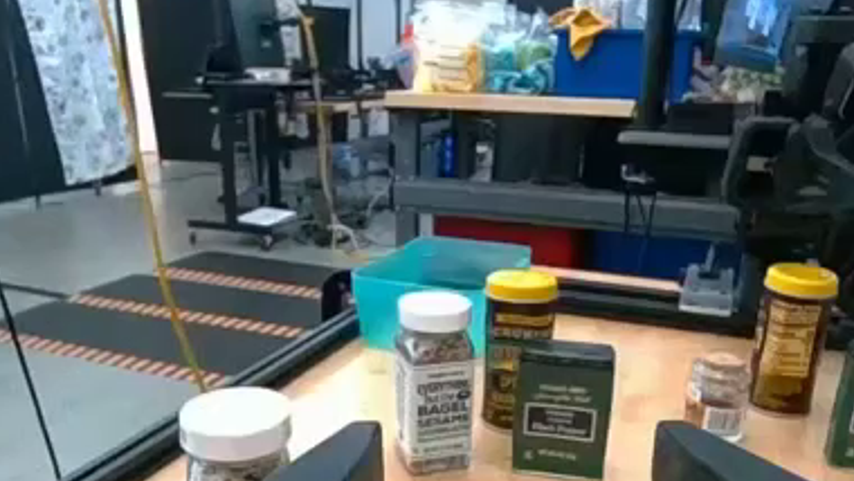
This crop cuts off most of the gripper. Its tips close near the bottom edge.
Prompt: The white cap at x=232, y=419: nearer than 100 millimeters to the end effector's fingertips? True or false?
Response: False.

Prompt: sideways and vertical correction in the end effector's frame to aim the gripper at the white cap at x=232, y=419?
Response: Left: 98 millimeters, down: 77 millimeters.

